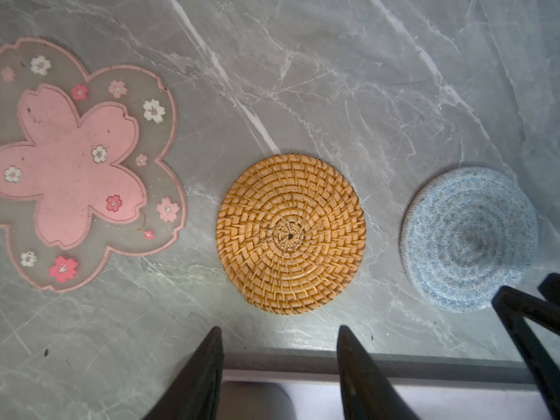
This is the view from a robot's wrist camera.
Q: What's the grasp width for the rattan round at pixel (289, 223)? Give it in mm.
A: 106 millimeters.
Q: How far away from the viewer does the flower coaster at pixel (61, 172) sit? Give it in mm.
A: 158 millimeters.
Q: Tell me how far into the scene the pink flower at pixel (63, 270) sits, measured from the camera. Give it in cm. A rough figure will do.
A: 16 centimeters.
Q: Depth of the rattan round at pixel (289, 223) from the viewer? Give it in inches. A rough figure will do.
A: 7 inches.
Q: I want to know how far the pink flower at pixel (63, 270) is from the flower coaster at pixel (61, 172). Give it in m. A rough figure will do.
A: 0.06 meters.
